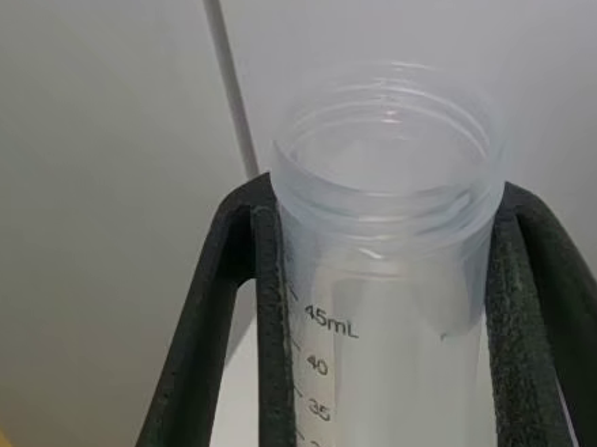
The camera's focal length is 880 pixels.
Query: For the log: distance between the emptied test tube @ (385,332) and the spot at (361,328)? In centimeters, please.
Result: They're about 0.3 cm apart.
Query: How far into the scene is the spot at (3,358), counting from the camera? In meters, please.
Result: About 0.747 m.
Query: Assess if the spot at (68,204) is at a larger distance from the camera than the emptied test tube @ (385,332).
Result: yes
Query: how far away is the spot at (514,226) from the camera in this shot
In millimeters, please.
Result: It's about 118 mm away.
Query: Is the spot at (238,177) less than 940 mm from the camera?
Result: yes
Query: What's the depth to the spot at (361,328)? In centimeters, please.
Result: Roughly 12.1 cm.
